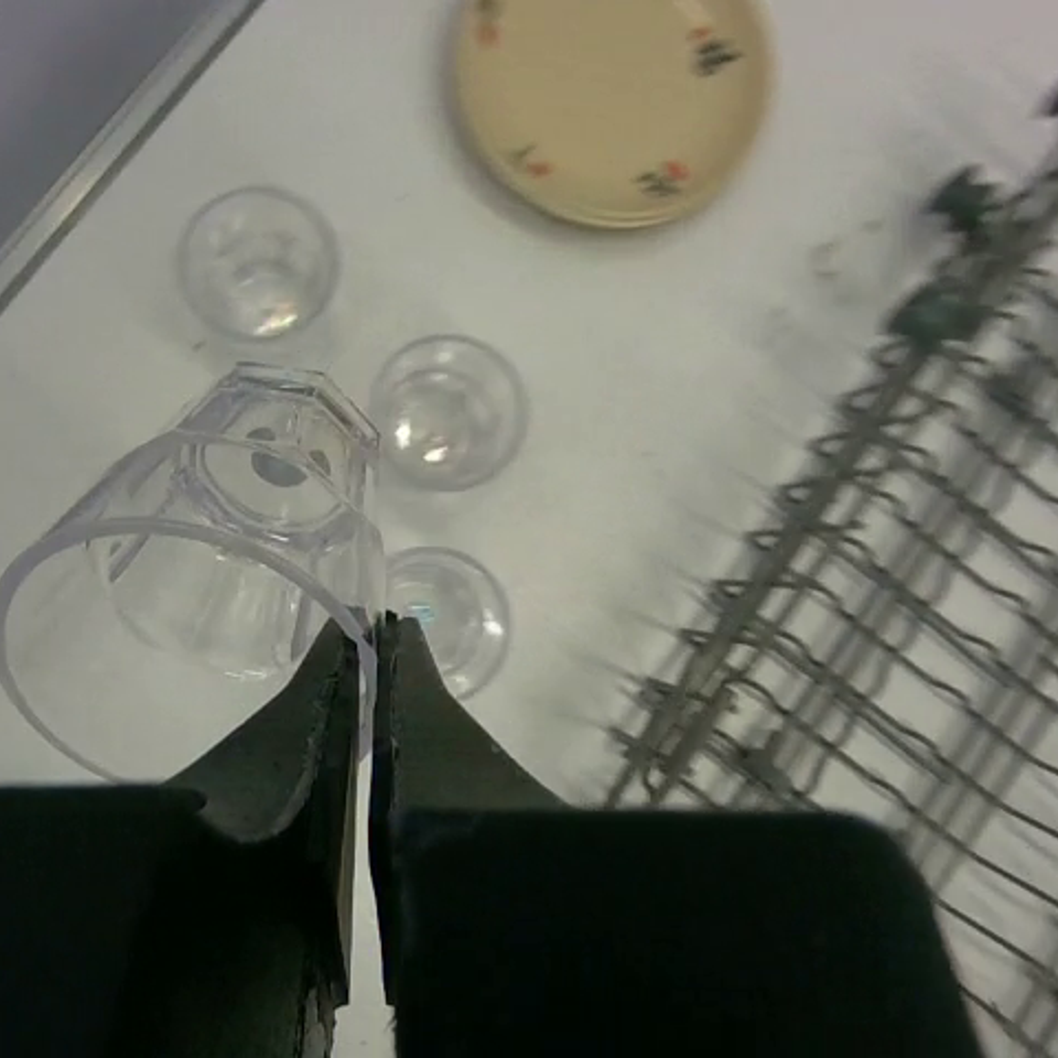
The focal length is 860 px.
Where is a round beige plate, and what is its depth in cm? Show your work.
Location: (616, 111)
Opposite edges: (461, 113), (763, 113)
Size in pixels = 763 - 461 = 302 px
Actual size ≈ 15.0 cm
Distance from the camera = focal length * actual size / size in pixels = 860 * 15.0 / 302 = 42.7 cm
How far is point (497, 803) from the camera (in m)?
0.077
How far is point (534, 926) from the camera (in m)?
0.032
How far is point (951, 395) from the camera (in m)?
0.438
